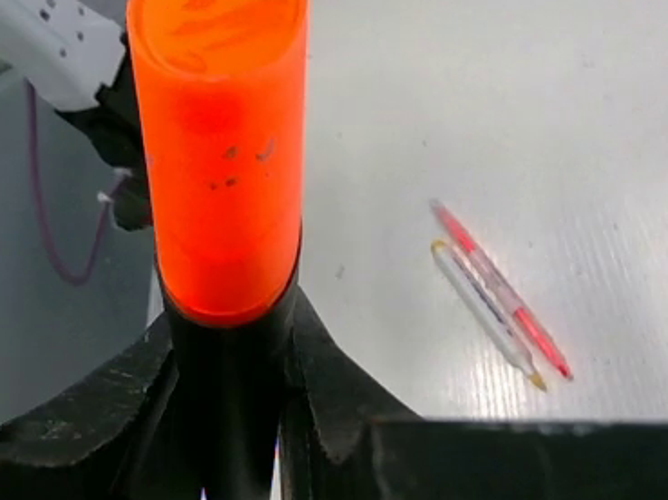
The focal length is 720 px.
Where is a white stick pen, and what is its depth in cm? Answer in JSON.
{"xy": [484, 310], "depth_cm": 42.7}
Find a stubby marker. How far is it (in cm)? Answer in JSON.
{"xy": [229, 437], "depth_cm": 10.9}
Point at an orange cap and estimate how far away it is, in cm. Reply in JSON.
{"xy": [219, 124], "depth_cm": 7.0}
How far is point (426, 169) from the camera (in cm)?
50.4
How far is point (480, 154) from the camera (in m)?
0.483
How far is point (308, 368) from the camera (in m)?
0.095
